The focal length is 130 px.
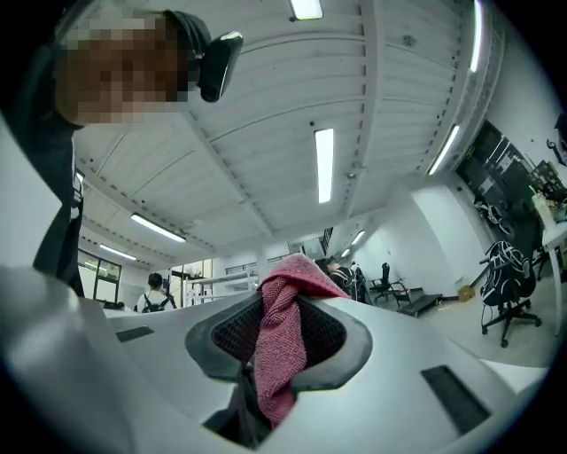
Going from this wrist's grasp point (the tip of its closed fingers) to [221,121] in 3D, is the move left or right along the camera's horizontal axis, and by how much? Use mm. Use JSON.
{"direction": "left", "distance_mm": 669}

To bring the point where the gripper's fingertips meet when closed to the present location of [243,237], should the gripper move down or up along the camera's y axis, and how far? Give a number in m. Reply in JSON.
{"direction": "down", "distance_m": 0.311}

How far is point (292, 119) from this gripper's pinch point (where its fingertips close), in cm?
181.0

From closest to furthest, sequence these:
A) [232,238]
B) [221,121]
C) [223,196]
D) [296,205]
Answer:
[221,121], [223,196], [296,205], [232,238]

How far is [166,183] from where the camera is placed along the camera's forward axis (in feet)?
5.537

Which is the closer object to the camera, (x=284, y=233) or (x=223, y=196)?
(x=223, y=196)

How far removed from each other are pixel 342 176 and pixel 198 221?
122.34 inches

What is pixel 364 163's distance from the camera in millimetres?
1856

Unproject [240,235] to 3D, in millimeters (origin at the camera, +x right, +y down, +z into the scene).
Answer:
(-1096, 306, 3541)

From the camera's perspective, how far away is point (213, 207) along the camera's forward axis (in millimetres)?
2394

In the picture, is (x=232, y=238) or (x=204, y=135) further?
(x=232, y=238)

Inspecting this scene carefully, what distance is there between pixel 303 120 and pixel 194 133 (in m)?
1.277

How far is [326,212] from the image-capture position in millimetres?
3325

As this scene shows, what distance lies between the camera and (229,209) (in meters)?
2.555

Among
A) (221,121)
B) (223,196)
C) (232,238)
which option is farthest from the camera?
(232,238)

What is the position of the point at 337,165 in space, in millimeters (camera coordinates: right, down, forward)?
(958, -1002, 2069)

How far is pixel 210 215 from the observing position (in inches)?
101.14

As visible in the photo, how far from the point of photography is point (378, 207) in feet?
10.780

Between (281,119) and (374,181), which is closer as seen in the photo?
(281,119)

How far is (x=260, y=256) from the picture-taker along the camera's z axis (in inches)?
139.17

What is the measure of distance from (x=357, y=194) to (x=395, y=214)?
1496 mm

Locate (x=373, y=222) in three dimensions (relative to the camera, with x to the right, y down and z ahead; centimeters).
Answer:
(314.4, -7.0, 400.6)

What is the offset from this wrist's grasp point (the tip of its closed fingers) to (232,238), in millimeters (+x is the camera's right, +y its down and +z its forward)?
(-1337, 334, 3483)

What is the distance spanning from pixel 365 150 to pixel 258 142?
156.3 centimetres

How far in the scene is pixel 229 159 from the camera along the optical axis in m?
1.657

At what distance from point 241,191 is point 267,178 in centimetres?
49.0

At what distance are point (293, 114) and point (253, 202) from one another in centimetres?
163.5
